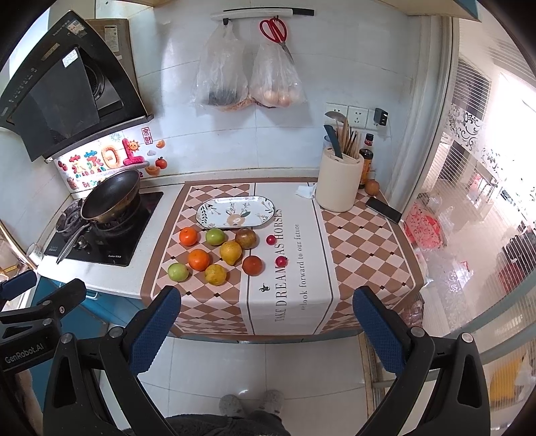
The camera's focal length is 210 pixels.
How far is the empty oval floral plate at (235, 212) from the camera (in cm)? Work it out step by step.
Physical size ≈ 28.1 cm
Edges: (196, 214), (275, 210)
Size in pixels = √((275 - 196)² + (214 - 210)²) = 79 px
Depth = focal length × physical size / size in pixels = 210 × 28.1 / 79 = 74.7 cm
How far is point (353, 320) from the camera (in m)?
0.62
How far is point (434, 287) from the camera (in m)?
0.84
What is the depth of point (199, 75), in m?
0.47
